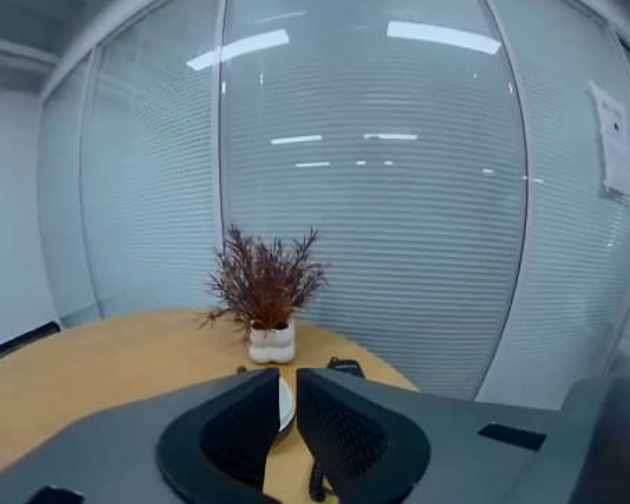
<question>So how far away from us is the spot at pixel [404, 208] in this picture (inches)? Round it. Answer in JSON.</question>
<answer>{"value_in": 24}</answer>
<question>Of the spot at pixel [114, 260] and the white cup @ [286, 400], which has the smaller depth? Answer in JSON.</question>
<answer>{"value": "white cup @ [286, 400]"}</answer>
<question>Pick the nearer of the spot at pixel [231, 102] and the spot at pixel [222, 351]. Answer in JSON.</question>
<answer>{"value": "spot at pixel [222, 351]"}</answer>
